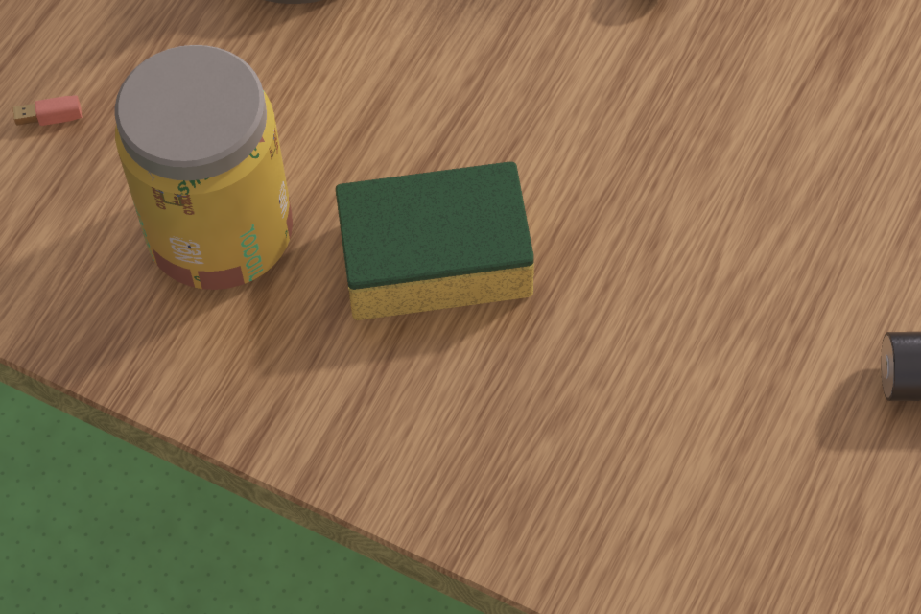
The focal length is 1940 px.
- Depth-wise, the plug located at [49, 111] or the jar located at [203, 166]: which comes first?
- The jar.
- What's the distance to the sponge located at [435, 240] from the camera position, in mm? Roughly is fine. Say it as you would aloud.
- Nine hundred forty-two millimetres.
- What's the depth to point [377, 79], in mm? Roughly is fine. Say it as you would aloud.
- One thousand thirty-seven millimetres.
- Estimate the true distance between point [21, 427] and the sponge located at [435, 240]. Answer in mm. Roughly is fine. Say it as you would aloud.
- One thousand thirty-two millimetres.
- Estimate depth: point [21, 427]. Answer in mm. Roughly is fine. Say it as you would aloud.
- One thousand eight hundred seventy-seven millimetres.
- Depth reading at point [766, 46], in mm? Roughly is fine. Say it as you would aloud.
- One thousand forty-two millimetres.
